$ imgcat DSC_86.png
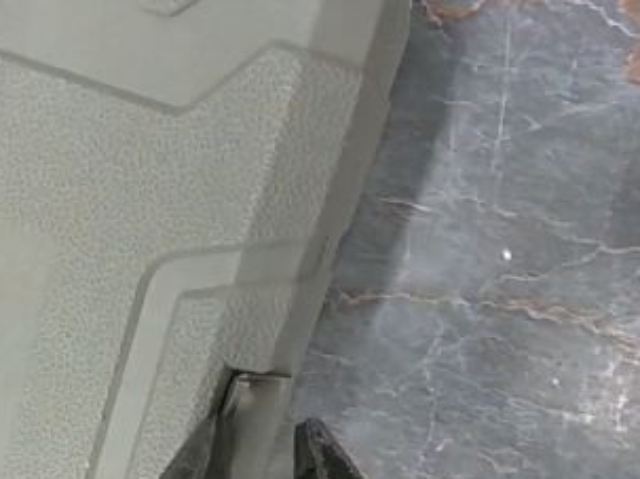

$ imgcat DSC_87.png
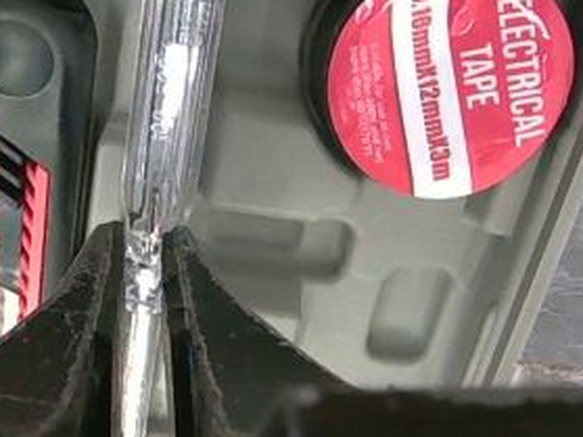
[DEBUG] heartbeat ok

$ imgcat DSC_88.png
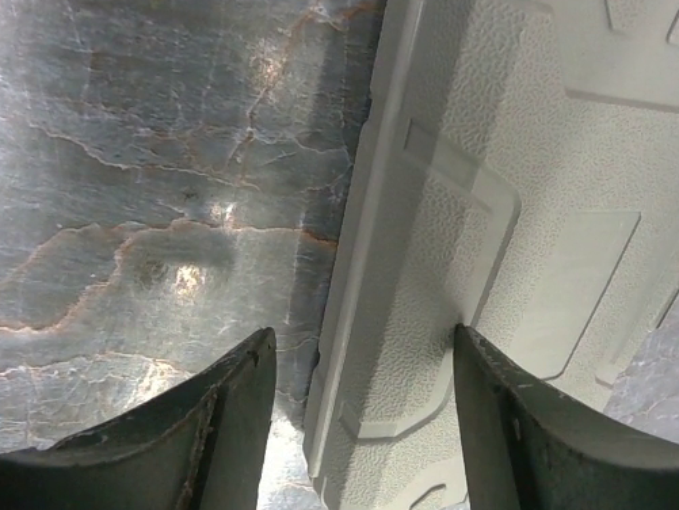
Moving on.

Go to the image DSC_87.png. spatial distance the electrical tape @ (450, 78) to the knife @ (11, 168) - 79 mm
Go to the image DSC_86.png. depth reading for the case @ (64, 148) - 148 mm
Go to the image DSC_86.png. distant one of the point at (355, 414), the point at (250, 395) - the point at (355, 414)
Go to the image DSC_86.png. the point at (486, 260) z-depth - 180 mm
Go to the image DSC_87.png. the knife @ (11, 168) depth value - 144 mm
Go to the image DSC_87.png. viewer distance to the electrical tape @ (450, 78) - 141 mm
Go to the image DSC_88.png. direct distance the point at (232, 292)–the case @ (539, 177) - 96 mm
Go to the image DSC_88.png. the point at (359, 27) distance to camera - 141 mm
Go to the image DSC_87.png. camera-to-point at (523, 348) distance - 186 mm
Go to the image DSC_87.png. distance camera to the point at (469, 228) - 165 mm
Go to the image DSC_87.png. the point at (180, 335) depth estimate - 97 mm
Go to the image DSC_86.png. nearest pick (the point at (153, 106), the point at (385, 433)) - the point at (153, 106)
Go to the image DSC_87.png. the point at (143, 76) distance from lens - 141 mm
